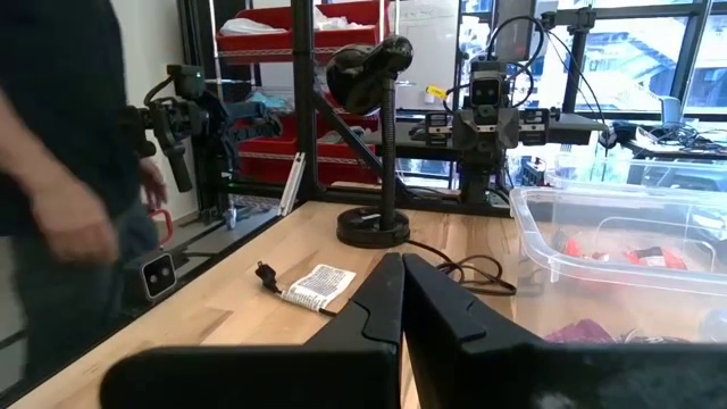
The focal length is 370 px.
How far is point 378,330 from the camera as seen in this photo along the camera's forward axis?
0.062 meters

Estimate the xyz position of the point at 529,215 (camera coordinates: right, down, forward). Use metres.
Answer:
(0.126, 0.008, 0.291)

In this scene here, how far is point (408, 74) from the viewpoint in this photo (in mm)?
3005

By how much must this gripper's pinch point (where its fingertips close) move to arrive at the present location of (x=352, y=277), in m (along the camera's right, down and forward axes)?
(-0.035, 0.079, 0.383)

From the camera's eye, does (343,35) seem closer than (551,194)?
No

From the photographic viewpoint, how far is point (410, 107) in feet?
10.000

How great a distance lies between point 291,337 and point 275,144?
236.0 cm

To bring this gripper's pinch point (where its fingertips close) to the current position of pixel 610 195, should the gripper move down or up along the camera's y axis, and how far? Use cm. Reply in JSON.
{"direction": "up", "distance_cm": 2.8}

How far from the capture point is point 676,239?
1.289 feet

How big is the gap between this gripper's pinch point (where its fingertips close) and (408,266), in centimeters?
1.5

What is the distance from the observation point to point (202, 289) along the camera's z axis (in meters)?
0.463

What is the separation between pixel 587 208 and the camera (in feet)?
1.273

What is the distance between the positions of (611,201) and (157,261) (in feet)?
1.661

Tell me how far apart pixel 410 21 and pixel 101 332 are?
3014 millimetres

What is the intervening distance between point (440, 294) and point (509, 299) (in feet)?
1.362

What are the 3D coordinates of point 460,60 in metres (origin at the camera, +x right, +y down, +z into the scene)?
(0.720, -1.154, 2.944)

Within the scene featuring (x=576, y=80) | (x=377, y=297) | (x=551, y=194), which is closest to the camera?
(x=377, y=297)

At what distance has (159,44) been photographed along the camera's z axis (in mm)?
2494

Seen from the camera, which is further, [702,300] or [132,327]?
[132,327]

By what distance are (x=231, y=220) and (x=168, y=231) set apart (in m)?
0.504

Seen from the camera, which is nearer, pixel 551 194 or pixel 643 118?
pixel 551 194

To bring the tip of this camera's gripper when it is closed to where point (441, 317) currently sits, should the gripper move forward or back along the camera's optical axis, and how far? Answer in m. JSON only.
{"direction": "back", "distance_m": 0.043}

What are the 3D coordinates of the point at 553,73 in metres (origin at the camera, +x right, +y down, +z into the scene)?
(1.496, -1.075, 2.992)

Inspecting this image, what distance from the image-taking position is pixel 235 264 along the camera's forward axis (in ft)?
1.735

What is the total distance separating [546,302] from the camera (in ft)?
0.807

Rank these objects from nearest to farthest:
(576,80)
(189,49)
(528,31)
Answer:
(528,31), (576,80), (189,49)

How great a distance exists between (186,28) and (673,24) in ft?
12.814
